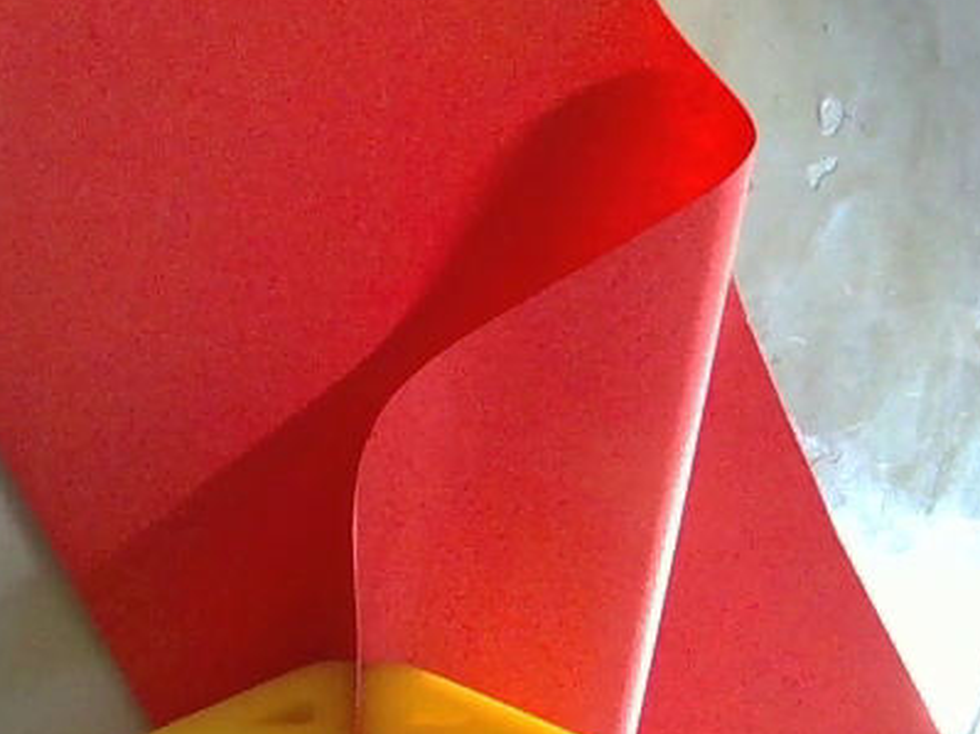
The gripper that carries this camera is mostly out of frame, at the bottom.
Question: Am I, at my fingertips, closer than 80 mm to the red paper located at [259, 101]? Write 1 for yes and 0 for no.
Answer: 1

